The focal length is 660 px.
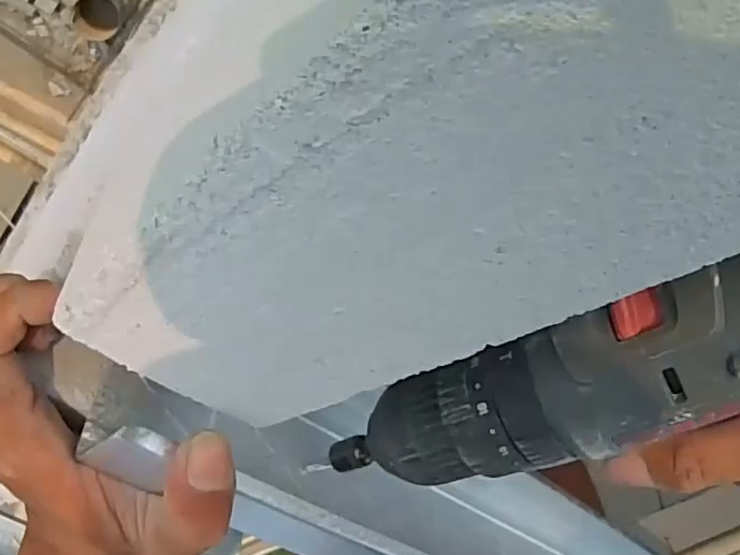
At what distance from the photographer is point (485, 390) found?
7.47 inches

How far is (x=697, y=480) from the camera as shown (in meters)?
0.17

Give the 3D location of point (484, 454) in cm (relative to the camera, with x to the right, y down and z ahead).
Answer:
(3.5, 5.3, 19.3)

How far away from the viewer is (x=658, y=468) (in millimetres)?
182

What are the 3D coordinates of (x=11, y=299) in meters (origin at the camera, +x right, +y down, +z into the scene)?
(-0.106, 0.004, 0.177)

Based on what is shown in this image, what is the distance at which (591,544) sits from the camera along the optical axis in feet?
1.30

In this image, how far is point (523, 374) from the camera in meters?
0.18

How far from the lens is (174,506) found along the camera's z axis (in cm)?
18.1

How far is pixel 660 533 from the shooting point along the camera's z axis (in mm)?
1719

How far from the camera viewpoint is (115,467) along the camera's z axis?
0.19m

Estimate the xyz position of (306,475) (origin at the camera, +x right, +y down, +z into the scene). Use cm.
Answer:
(-2.6, 8.2, 26.4)

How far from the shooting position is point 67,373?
213mm
